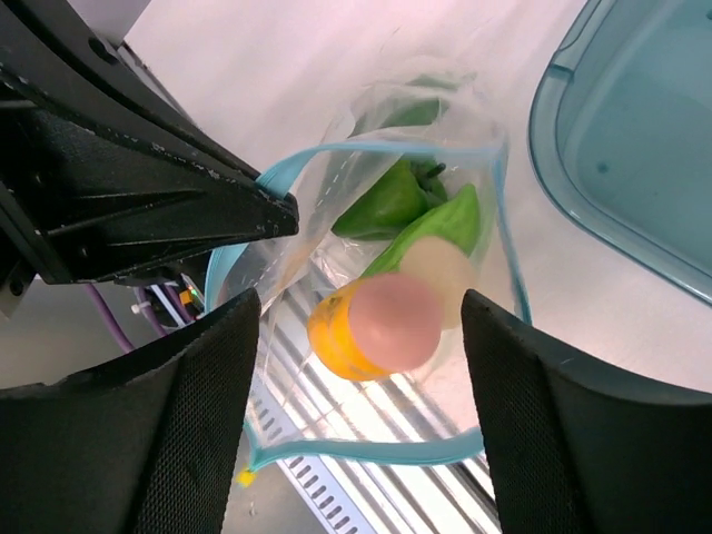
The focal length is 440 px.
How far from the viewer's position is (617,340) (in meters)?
0.327

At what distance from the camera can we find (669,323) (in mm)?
316

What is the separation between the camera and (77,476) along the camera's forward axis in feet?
0.193

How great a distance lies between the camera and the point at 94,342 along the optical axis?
0.491 metres

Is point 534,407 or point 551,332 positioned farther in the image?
point 551,332

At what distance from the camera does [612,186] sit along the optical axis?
0.333m

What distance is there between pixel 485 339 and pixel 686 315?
0.276 metres

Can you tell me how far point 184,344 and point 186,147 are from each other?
75 millimetres

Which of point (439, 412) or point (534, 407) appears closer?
point (534, 407)

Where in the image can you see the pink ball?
(395, 320)

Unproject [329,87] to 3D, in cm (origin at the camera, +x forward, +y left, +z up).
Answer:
(41.3, 3.0, 17.3)

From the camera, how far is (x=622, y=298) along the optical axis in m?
0.327

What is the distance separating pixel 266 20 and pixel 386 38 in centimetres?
13.3

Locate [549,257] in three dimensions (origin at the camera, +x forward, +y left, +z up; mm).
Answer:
(345, -150, 9)

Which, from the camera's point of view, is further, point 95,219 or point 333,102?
point 333,102

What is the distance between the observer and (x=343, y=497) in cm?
39.0

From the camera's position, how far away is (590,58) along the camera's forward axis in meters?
0.285
